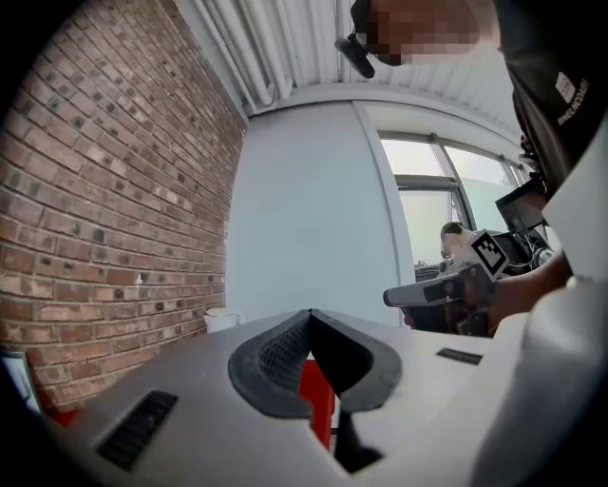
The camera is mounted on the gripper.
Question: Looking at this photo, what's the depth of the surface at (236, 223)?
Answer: 92.4 cm

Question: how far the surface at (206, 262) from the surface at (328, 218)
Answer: 74.4 cm

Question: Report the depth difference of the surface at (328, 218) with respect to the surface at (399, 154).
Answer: -46.4 cm

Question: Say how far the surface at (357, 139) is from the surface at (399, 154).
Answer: 76.6 cm

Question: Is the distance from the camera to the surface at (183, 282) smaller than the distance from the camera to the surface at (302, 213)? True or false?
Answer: true

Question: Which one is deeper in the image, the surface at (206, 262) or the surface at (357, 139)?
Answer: the surface at (357, 139)

